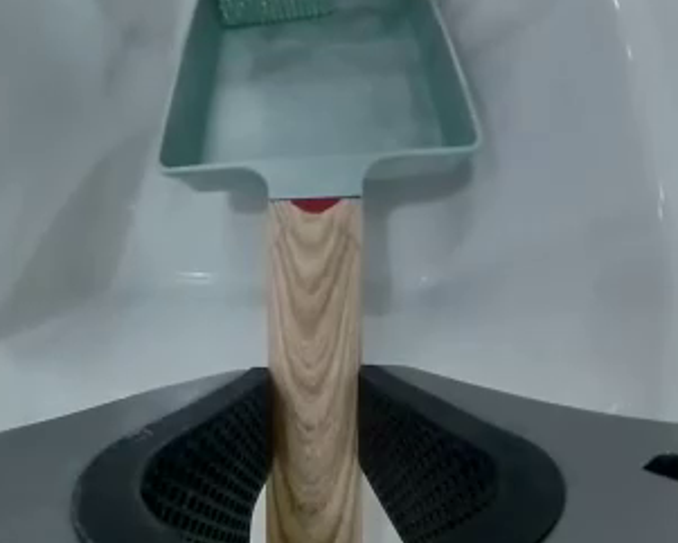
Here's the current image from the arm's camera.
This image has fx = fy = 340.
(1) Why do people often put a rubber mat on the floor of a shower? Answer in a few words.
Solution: To avoid slipping
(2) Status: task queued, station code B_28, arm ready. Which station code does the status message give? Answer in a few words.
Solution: B_28
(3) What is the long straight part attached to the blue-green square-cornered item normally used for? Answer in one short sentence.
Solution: It is used for holding and moving the item by hand.
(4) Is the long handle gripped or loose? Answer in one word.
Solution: Gripped
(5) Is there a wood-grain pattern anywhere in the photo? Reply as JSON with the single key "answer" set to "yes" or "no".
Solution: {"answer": "yes"}
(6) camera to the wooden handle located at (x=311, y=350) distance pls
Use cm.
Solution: About 11.0 centimeters.
